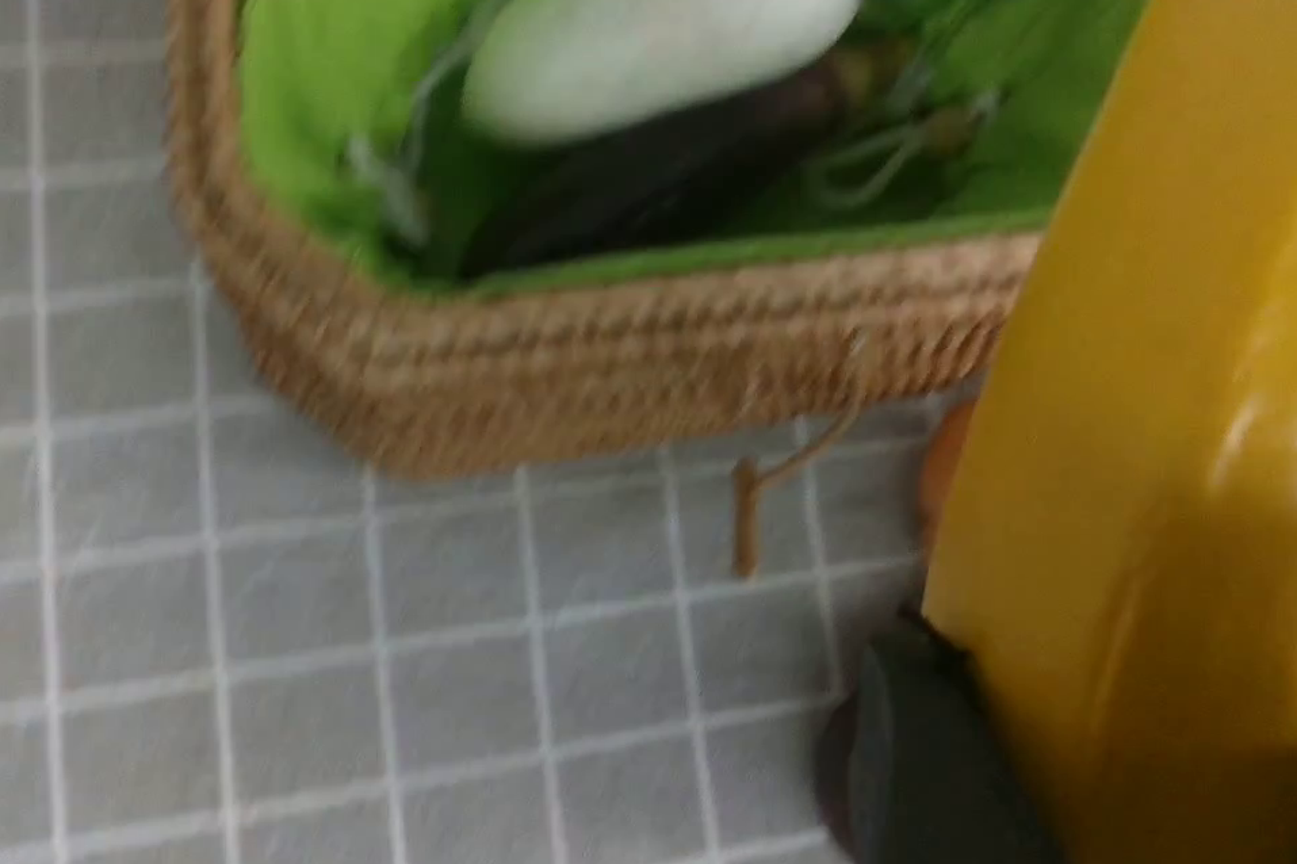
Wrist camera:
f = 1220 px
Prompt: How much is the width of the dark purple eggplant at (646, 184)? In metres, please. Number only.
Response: 0.038

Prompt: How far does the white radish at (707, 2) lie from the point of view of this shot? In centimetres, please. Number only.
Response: 37.4

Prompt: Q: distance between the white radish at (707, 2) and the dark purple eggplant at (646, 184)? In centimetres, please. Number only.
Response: 5.9

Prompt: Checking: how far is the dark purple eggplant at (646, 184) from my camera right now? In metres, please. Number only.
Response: 0.370

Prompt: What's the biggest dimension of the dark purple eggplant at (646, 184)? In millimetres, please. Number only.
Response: 139

